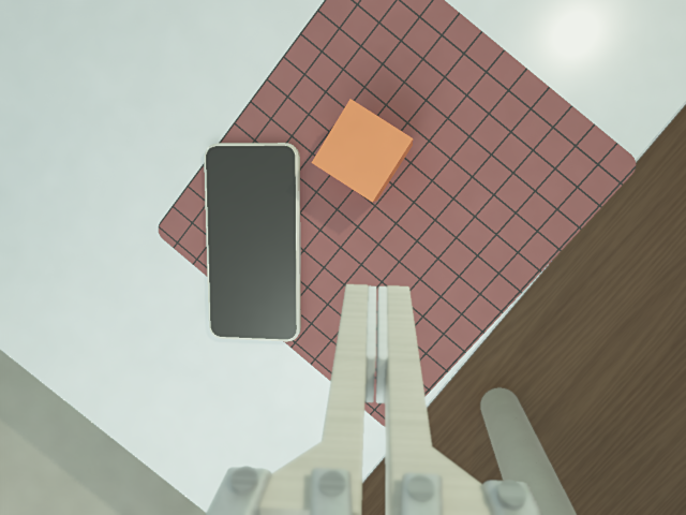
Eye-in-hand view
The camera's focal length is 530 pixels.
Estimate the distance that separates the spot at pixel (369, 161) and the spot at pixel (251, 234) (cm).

11.2 centimetres

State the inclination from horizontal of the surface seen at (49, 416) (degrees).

90°

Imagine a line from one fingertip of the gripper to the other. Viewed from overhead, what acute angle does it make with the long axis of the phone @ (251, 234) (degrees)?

89°

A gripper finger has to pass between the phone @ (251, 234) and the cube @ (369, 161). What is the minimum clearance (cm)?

1.7 centimetres

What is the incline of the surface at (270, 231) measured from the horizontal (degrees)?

0°

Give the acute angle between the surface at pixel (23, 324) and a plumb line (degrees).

90°

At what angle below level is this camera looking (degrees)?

80°

